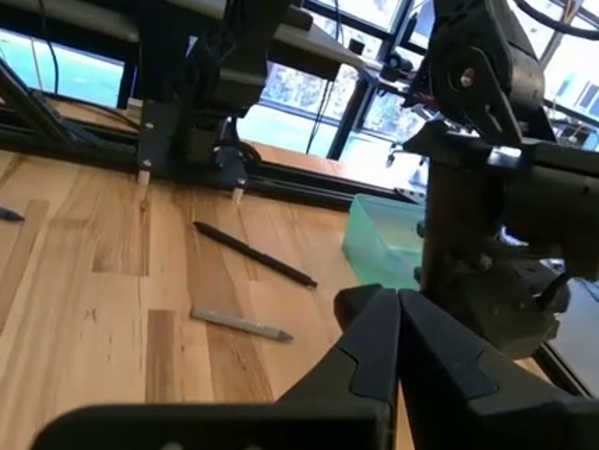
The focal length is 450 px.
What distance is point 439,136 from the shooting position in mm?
329

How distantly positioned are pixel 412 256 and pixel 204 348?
0.762 ft

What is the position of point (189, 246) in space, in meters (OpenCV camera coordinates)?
(-0.106, 0.021, 0.459)

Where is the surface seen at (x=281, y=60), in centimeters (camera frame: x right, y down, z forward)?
(-3.4, -33.3, 93.3)

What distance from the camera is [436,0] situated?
0.321 m

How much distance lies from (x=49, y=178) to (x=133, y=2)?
1.620ft

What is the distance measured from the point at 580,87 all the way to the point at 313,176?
471.4 cm

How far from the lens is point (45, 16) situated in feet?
2.476

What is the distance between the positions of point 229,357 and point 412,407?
0.288m

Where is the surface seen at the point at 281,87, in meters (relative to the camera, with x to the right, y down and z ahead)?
(-0.124, -1.032, 3.452)

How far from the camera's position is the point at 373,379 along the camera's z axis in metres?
0.062

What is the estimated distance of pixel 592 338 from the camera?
230.7 centimetres

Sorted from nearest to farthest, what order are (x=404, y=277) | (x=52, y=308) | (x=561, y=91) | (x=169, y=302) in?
(x=52, y=308)
(x=169, y=302)
(x=404, y=277)
(x=561, y=91)

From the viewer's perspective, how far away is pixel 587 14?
151.14 inches

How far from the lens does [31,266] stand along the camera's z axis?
37.4 centimetres

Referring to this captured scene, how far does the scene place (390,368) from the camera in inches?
2.58

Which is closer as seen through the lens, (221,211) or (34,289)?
(34,289)

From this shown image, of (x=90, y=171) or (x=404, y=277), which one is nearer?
(x=404, y=277)

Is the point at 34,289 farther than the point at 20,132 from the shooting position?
No

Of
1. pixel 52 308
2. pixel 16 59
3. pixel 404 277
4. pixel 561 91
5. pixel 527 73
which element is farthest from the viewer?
pixel 561 91

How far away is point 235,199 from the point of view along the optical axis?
1.842 feet

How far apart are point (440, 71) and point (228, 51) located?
246mm

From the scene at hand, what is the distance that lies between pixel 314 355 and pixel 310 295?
80 mm
